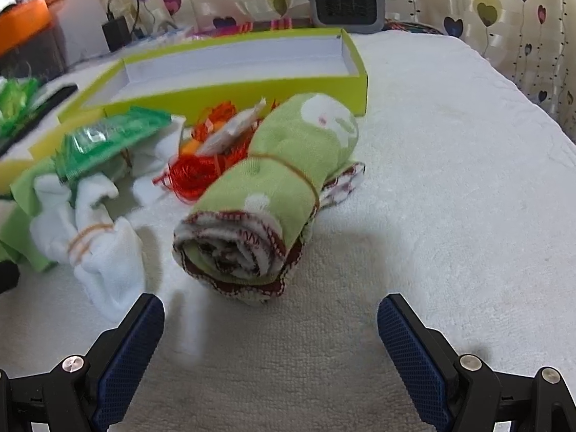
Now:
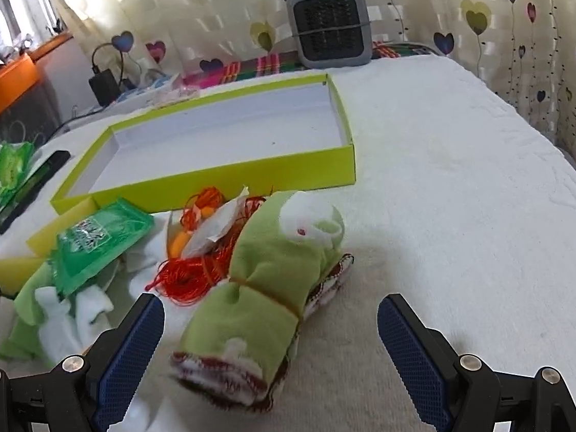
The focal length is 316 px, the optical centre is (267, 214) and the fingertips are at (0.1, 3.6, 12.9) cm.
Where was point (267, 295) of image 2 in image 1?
[289, 167]
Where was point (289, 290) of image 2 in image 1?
[310, 166]
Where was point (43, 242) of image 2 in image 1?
[47, 146]
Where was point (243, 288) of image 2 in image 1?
[265, 160]
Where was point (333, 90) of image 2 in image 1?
[346, 40]
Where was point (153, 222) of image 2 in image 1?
[169, 120]
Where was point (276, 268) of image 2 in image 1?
[299, 144]
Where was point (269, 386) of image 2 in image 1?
[284, 258]
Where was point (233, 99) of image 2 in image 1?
[247, 42]
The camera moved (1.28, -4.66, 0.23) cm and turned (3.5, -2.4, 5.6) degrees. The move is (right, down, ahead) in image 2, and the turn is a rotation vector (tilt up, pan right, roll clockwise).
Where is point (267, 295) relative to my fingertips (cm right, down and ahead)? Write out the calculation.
In image 1: (289, 167)
Lens distortion: small
Without the rotation = (289, 167) rotated by (-3.5, 2.4, -5.6) degrees = (298, 184)
Shift in y = 184 - 295 = -111 px
Pixels from centre = 184 - 214 = -30 px
Depth = (focal length · move down - pixels from centre · move ahead) / shift = (316 · (-4.66) - (-30) · 0.23) / (-111) = (-1472.56 - (-6.9)) / (-111) = -1465.66 / (-111) = 13.2 cm
Right of the camera = (x - centre x) · depth / focal length = (267 - 267) · 13.2 / 316 = 0.0 cm
Down from the camera = (y - centre y) · depth / focal length = (295 - 214) · 13.2 / 316 = 3.4 cm
Offset = (right, down, depth) - fingertips = (0.0, 3.4, 13.2) - (0.1, 3.6, 12.9) = (-0.1, -0.2, 0.3) cm
Between the fingers? yes
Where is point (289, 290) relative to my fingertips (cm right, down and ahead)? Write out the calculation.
In image 1: (310, 166)
Lens distortion: small
Without the rotation = (310, 166) rotated by (-3.5, 2.4, -5.6) degrees = (319, 181)
Shift in y = 181 - 290 = -109 px
Pixels from centre = 181 - 214 = -33 px
Depth = (focal length · move down - pixels from centre · move ahead) / shift = (316 · (-4.66) - (-33) · 0.23) / (-109) = (-1472.56 - (-7.59)) / (-109) = -1464.97 / (-109) = 13.4 cm
Right of the camera = (x - centre x) · depth / focal length = (289 - 267) · 13.4 / 316 = 0.9 cm
Down from the camera = (y - centre y) · depth / focal length = (290 - 214) · 13.4 / 316 = 3.2 cm
Offset = (right, down, depth) - fingertips = (0.9, 3.2, 13.4) - (0.1, 3.6, 12.9) = (0.8, -0.4, 0.5) cm
Between the fingers? maybe
